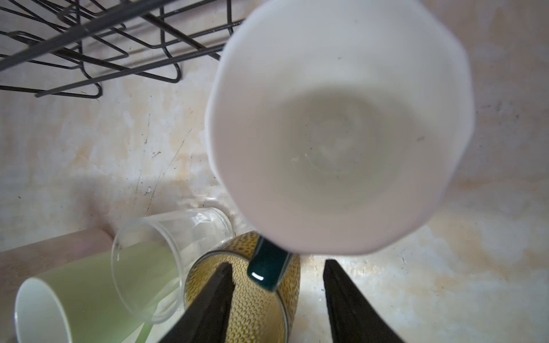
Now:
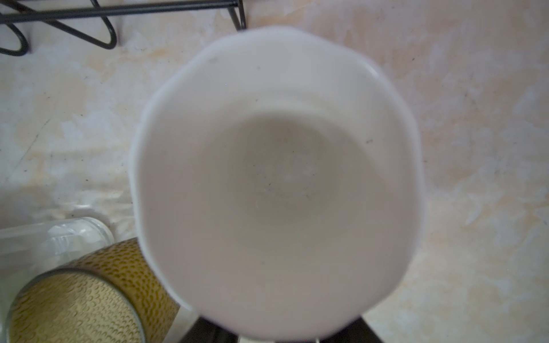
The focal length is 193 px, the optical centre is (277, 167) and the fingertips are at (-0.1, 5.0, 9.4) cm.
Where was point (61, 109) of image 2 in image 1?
[199, 120]
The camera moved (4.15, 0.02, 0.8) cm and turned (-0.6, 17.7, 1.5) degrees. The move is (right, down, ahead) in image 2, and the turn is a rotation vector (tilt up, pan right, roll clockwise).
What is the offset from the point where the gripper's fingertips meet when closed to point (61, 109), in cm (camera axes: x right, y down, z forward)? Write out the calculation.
Same point in image 1: (199, 120)
Lens distortion: small
With the camera's turn undone = (199, 120) rotated by (0.6, -17.7, -1.5) degrees = (115, 111)
Parallax in x = 115 − 61 = 54 px
Pixels from centre = 115 − 277 = -162 px
Depth = (focal length × move right − pixels from centre × move ahead) ÷ parallax = (193 × 4.15 − (-162) × 0.8) ÷ 54 = (800.95 − (-129.6)) ÷ 54 = 930.55 ÷ 54 = 17.2 cm
Right of the camera ≈ -19.4 cm
Down from the camera ≈ -4.9 cm
Offset = (right, down, depth) − fingertips = (-19.4, -4.9, 17.2) − (-0.1, 5.0, 9.4) = (-19.3, -9.9, 7.8) cm
Would the fingertips close on that exact spot? no
